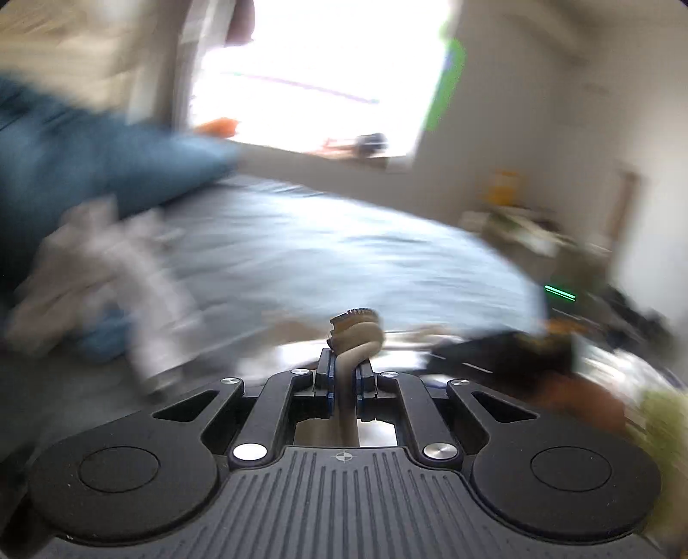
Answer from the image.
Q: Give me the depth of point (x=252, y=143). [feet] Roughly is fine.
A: roughly 6 ft
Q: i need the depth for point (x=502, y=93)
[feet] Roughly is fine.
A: roughly 6 ft
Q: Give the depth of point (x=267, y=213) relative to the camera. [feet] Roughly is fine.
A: roughly 3 ft
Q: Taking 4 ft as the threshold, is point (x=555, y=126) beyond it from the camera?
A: yes
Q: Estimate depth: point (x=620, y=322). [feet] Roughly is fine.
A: roughly 4 ft
